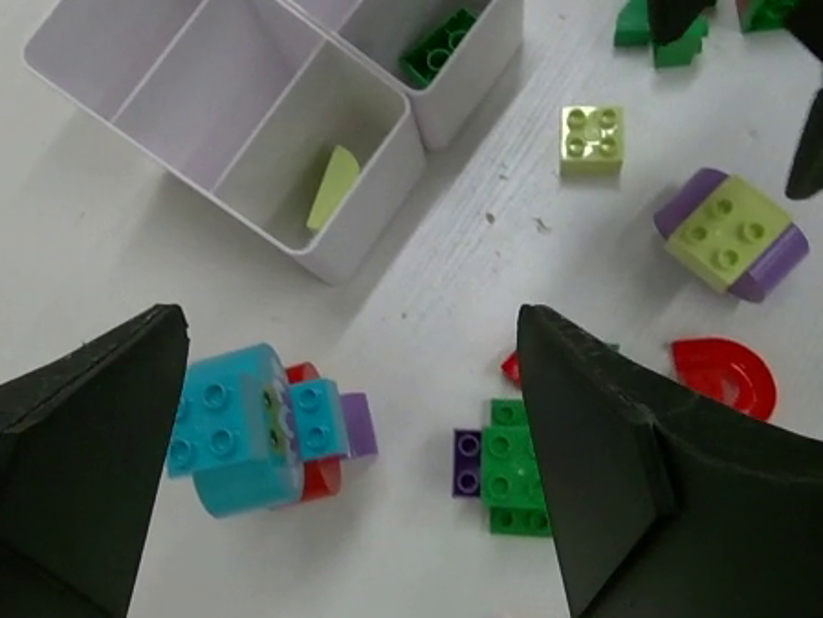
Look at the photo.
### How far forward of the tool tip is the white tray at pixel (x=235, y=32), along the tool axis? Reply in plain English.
The forward offset of the white tray from the gripper's fingertips along the gripper's axis is 0.229 m.

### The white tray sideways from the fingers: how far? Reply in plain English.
The lateral offset of the white tray from the gripper fingertips is 0.063 m to the left.

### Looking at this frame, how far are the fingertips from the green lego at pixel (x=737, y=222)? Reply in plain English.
Distance from the claw tips to the green lego at pixel (x=737, y=222) is estimated at 0.228 m.

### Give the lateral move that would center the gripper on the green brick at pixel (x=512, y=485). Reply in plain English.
Seen from the wrist camera, the green brick at pixel (x=512, y=485) is offset from the fingertips by 0.062 m to the right.

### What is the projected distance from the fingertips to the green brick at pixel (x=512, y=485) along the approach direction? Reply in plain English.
Along the tool axis, the green brick at pixel (x=512, y=485) sits beyond the tool tip by 0.024 m.

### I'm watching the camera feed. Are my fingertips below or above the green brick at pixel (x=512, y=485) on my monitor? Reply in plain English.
In the image, the fingertips are above the green brick at pixel (x=512, y=485).

